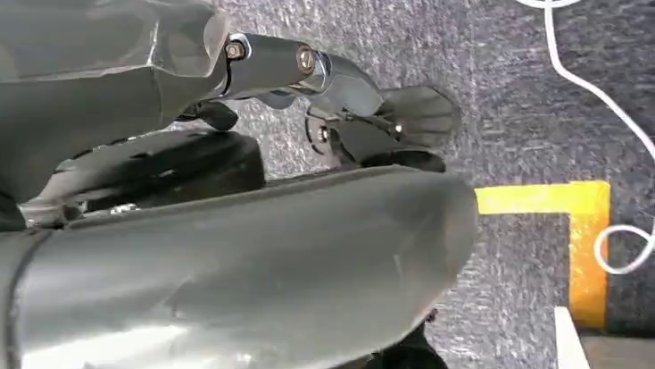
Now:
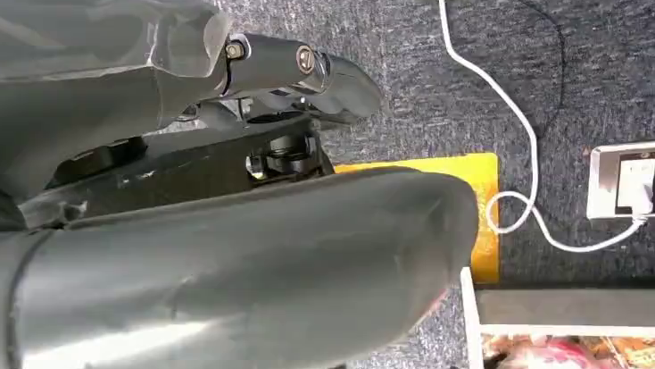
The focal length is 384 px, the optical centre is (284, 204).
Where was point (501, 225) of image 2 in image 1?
[611, 263]
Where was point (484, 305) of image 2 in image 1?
[590, 354]
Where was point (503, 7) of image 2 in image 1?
[628, 14]
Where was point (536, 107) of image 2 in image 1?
out of view
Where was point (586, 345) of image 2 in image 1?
out of view
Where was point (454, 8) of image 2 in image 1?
[564, 17]
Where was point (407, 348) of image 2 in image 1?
out of view
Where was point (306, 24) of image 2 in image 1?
[383, 39]
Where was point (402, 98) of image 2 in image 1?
[492, 119]
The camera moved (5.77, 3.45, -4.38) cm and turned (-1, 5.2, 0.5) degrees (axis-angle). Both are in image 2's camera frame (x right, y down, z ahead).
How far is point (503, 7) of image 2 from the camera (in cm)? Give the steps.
Same point in image 1: (628, 14)
Lens distortion: small
Without the rotation = (628, 14) rotated by (1, -5.2, -0.5) degrees = (571, 17)
Shift in x = 571 - 503 = 68 px
Pixels from centre = 571 - 284 = 287 px
Depth = (focal length * move right - pixels from centre * move ahead) / shift = (384 * 5.77 - 287 * (-4.38)) / 68 = (2215.68 - (-1257.06)) / 68 = 3472.74 / 68 = 51.1 cm
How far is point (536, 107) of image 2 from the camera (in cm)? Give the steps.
Same point in image 1: out of view, so can't triangulate
Depth by eye ~ 53.4 cm
